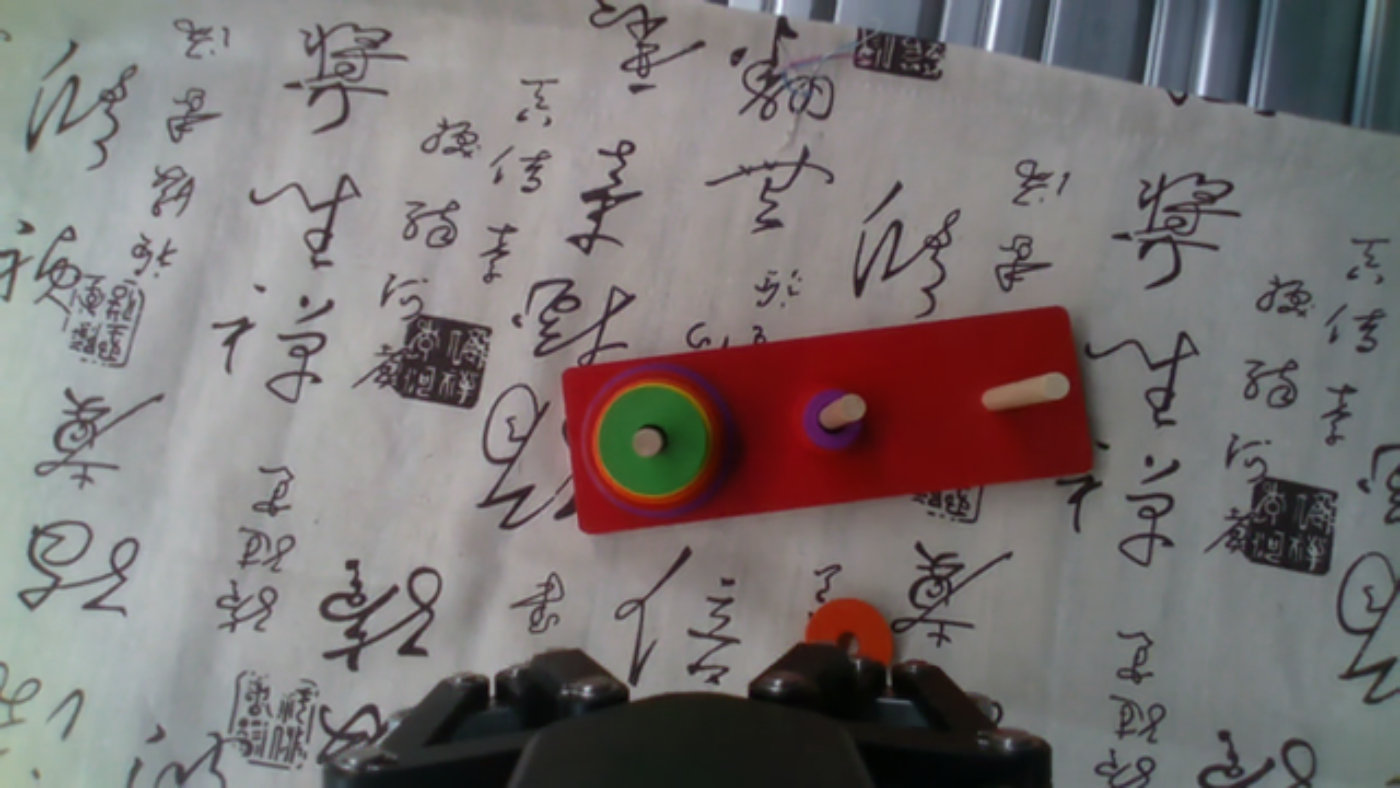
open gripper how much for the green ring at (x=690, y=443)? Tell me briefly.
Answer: Looks like 35 mm.
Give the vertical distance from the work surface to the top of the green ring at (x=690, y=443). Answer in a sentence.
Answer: Its top is 42 mm up.
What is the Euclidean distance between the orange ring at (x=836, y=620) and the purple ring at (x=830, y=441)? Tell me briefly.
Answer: Approximately 63 mm.
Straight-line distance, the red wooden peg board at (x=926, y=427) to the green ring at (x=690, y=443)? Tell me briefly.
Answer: Around 87 mm, point to point.
